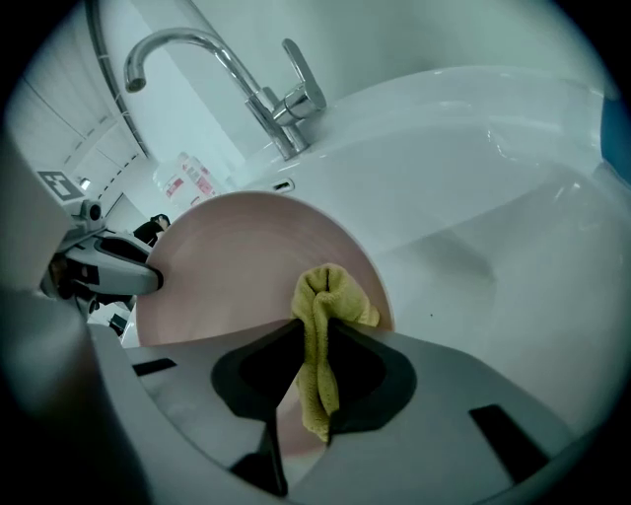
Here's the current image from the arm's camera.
the breakable plate at (246, 255) distance from lens:
0.131 meters
camera-to-pixel (446, 180) distance:
0.082 meters
sensor-to-pixel (227, 131) distance:
0.321 meters
measured depth of pixel (380, 230):
0.148 meters
range to pixel (220, 312):
0.125 meters
